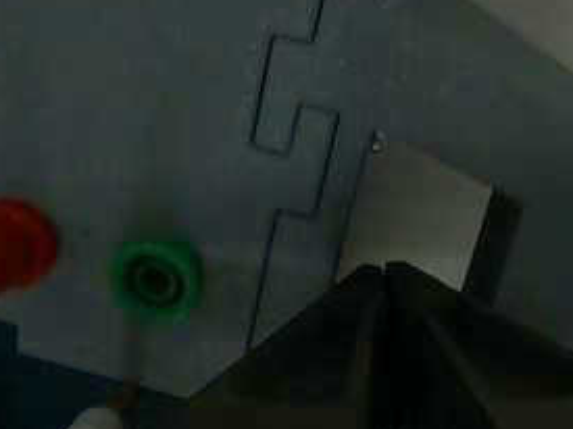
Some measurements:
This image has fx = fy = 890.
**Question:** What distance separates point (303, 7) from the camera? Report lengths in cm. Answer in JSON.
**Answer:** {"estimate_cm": 10.3}

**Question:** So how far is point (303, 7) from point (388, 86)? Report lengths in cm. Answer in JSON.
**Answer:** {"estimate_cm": 1.4}

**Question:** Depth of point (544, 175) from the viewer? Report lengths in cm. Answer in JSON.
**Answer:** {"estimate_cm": 10.6}

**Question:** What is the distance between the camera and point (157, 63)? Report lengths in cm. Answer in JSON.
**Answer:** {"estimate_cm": 11.1}

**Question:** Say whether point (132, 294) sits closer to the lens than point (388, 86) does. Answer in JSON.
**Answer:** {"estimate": false}

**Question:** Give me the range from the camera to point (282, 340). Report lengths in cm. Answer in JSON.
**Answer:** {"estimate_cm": 10.8}

